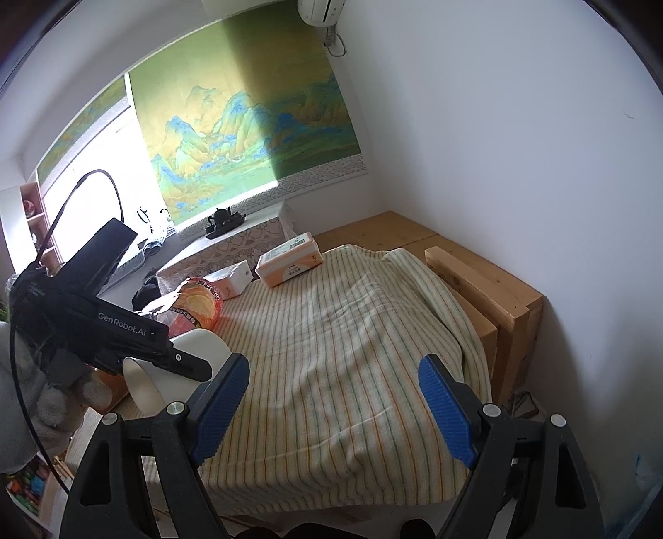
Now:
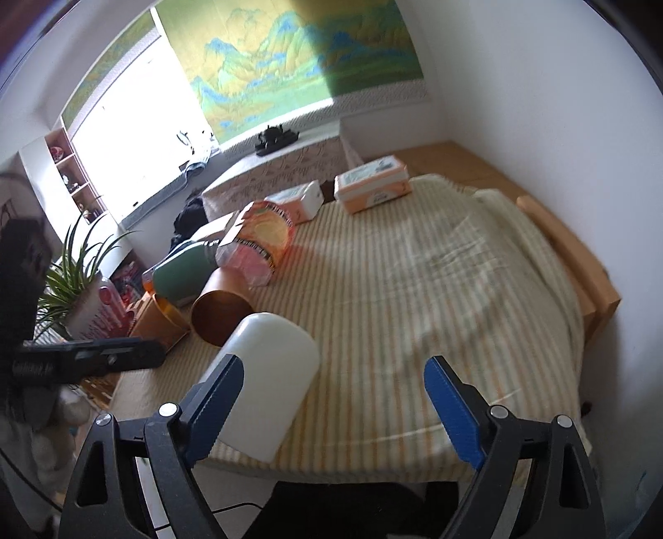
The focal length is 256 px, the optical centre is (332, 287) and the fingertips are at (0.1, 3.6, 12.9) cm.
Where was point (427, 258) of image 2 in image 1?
[323, 315]
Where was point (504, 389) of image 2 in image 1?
[376, 409]
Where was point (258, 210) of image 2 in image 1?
[191, 285]
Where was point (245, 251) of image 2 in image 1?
[183, 321]
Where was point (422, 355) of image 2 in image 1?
[305, 391]
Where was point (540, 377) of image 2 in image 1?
[413, 394]
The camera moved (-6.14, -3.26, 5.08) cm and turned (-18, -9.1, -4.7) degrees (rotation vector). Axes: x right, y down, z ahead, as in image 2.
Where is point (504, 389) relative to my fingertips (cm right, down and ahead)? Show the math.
In image 1: (376, 409)
Lens distortion: too large to triangulate
Depth by eye ≈ 13.6 cm
Right of the camera ≈ 11.8 cm
Down from the camera ≈ 7.0 cm
From the fingertips = (right, down, depth) − fingertips = (11.8, 7.0, 13.6) − (0.1, 3.6, 12.9) = (11.7, 3.4, 0.7) cm
Between the fingers? no
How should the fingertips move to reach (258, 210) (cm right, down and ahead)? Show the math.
In image 1: (191, 285)
Lens distortion: too large to triangulate
Depth by eye ≈ 31.3 cm
Right of the camera ≈ -9.6 cm
Down from the camera ≈ -10.0 cm
From the fingertips = (right, down, depth) − fingertips = (-9.6, -10.0, 31.3) − (0.1, 3.6, 12.9) = (-9.7, -13.6, 18.4) cm
Between the fingers? no
